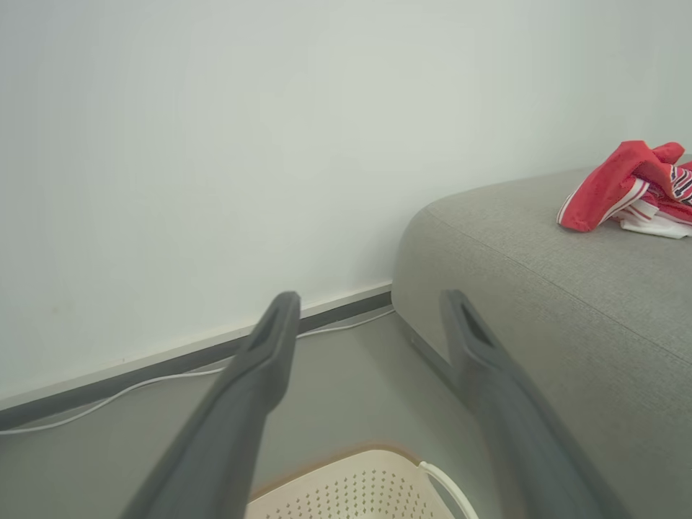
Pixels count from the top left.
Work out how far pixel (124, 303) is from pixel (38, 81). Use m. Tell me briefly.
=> Measured point to point, pixel (124, 303) and pixel (38, 81) are 0.358 metres apart.
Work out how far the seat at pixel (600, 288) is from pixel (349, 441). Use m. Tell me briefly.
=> Measured point to point, the seat at pixel (600, 288) and pixel (349, 441) are 0.466 metres apart.
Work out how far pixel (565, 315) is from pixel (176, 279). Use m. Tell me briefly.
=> Measured point to point, pixel (565, 315) and pixel (176, 279) are 0.636 metres apart.
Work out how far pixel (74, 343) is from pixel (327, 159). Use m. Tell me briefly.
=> Measured point to point, pixel (74, 343) and pixel (327, 159) are 0.563 metres apart.
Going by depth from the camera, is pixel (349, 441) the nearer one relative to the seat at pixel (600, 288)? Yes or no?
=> no
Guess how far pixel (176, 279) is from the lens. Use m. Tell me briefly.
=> The depth of pixel (176, 279) is 0.669 metres.
